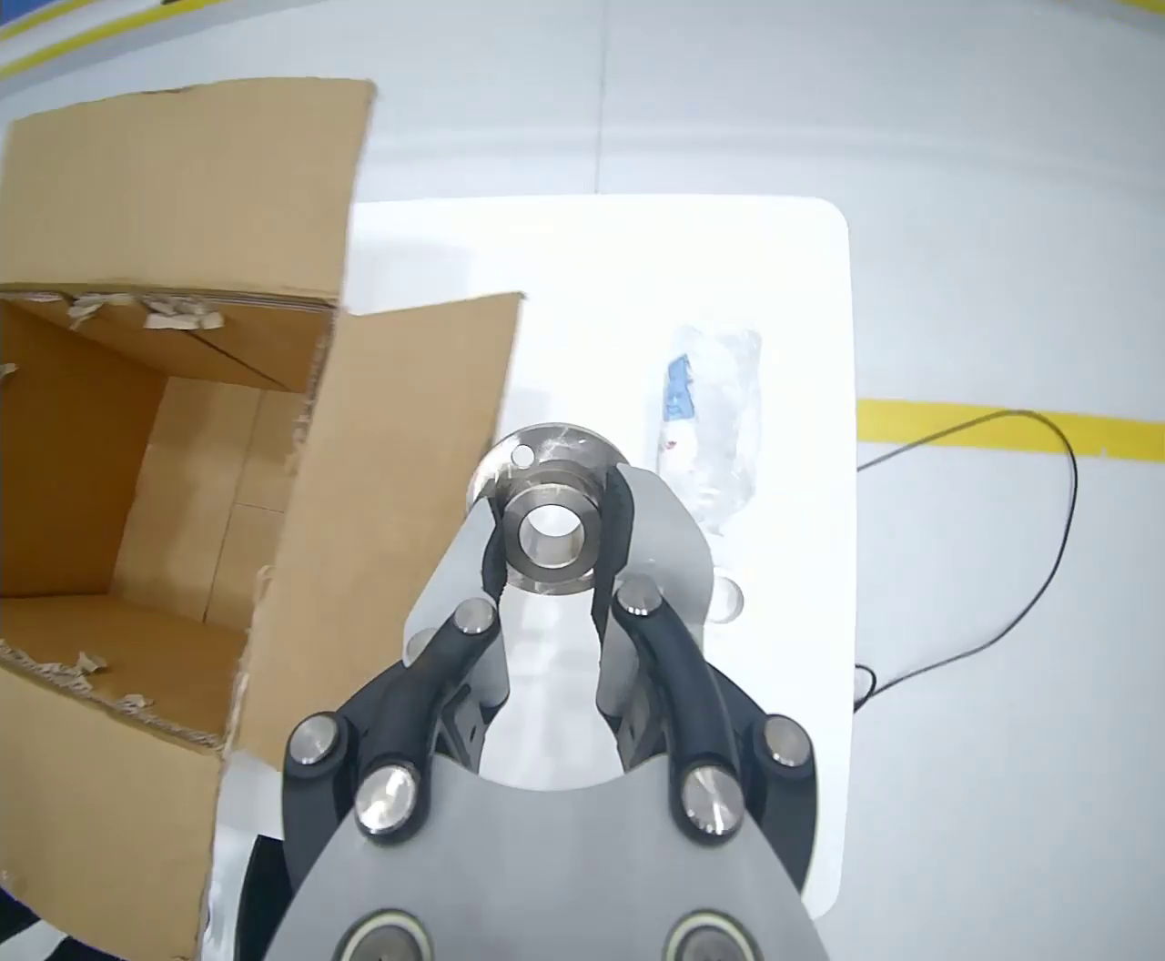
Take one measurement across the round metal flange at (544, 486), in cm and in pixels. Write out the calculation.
Physical size ≈ 5.1 cm
Opposite edges: (516, 586), (562, 423)
Size in pixels = √((562 - 516)² + (586 - 423)²) = 169 px
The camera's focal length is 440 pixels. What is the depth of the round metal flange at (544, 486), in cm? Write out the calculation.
Depth = focal length · physical size / size in pixels = 440 · 5.1 / 169 = 13.3 cm
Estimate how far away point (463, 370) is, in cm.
19.5
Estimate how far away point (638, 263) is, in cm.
39.1
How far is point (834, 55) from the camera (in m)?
1.113
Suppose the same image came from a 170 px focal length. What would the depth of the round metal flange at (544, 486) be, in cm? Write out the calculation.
Depth = focal length · physical size / size in pixels = 170 · 5.1 / 169 = 5.1 cm
